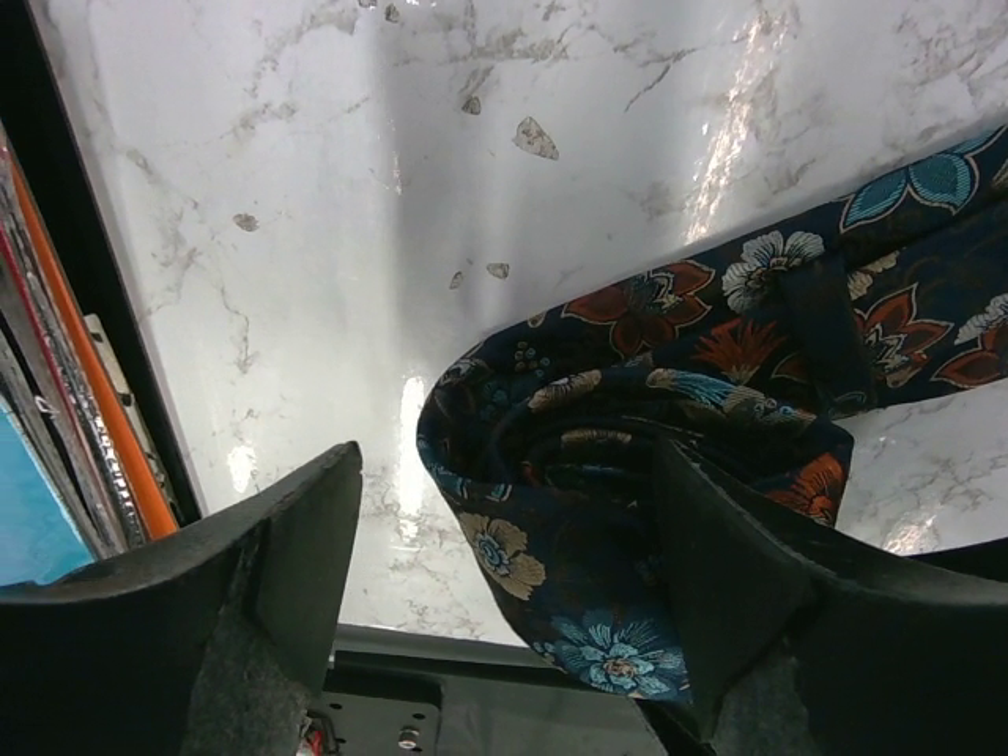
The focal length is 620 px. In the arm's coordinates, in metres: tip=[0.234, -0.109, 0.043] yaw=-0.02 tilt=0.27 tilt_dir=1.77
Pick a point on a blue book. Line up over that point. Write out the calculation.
Blue book: pixel (43, 547)
Where the gripper would land: (506, 457)
Error right in the image ≈ -0.135 m
Error up in the image ≈ -0.040 m
Image right, in the arm's axes = (cos(yaw), sin(yaw)) = (cos(-0.02), sin(-0.02)) = (1.000, -0.020)
Image up, in the arm's axes = (-sin(yaw), cos(yaw)) = (0.020, 1.000)
Move = error right × image right + error up × image up = -0.135 × (1.000, -0.020) + (-0.040) × (0.020, 1.000) = (-0.136, -0.037) m
Goal = tip + move = (0.234, -0.109) + (-0.136, -0.037) = (0.098, -0.146) m
Length of the move = √((-0.136)² + (-0.037)²) = 0.141 m
Lined up already (within 0.02 m)? 0.141 ≥ 0.02, so no
